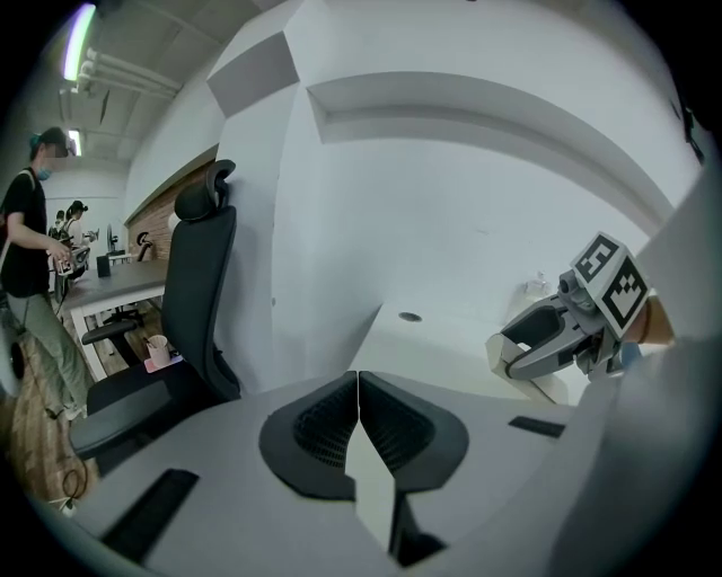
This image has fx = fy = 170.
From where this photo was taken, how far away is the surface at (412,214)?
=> 0.488 m
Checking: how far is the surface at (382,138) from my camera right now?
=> 0.450 m
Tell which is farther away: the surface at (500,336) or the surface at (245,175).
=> the surface at (245,175)
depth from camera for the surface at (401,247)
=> 0.520 m
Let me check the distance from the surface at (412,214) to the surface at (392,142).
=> 0.257 m
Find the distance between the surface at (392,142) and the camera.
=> 0.447 m
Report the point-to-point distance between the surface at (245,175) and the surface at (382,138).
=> 0.460 m
